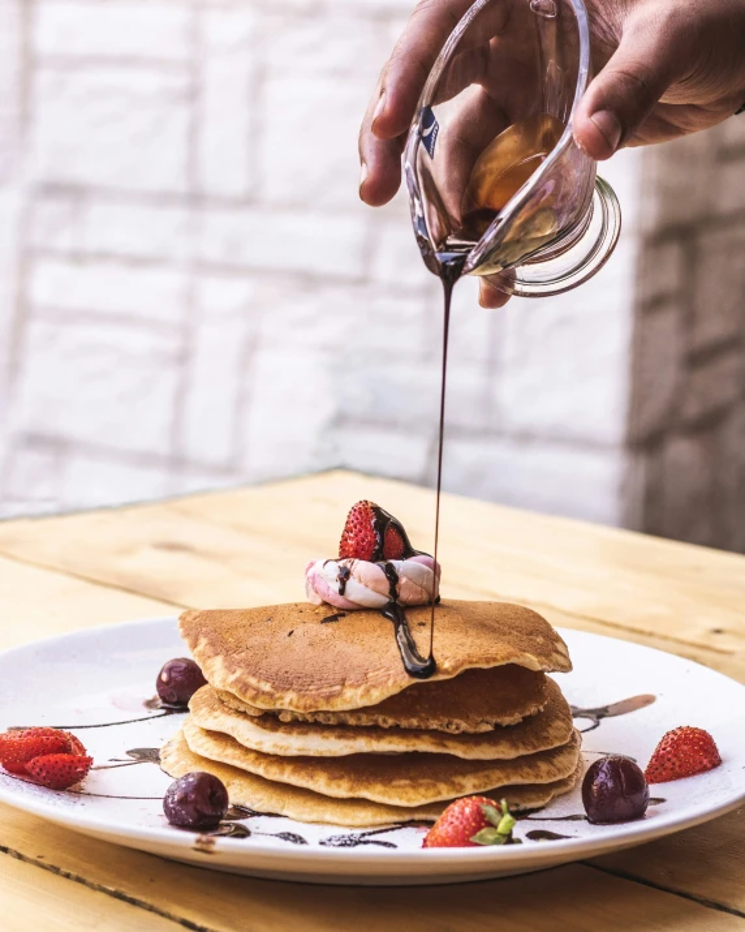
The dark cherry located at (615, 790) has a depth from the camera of 66.9 centimetres.
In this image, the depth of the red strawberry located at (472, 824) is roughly 64.0 centimetres.
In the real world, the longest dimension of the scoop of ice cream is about 4.9 centimetres.
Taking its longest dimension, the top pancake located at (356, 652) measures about 12.7 centimetres.
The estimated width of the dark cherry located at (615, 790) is 2.2 centimetres.
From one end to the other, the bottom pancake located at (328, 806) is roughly 13.5 centimetres.
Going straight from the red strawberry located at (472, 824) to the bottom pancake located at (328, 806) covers 6.6 centimetres.
